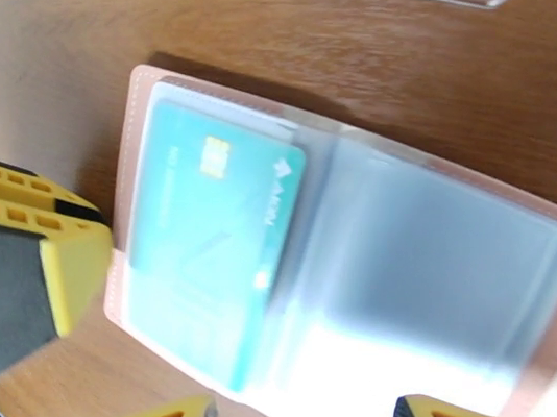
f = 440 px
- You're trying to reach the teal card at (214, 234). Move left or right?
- I'm going with left.
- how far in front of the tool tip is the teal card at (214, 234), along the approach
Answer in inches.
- 2.2 inches along the approach axis.
